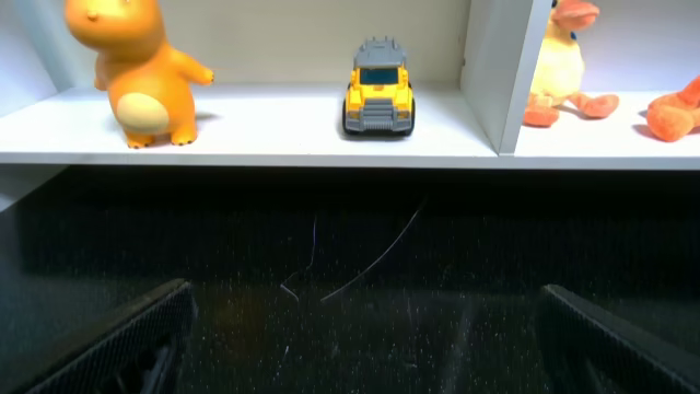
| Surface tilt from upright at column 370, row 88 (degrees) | 74 |
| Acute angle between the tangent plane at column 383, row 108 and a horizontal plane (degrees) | 79 |
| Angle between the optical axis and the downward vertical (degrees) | 55 |
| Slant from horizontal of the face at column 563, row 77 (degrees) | 74 |
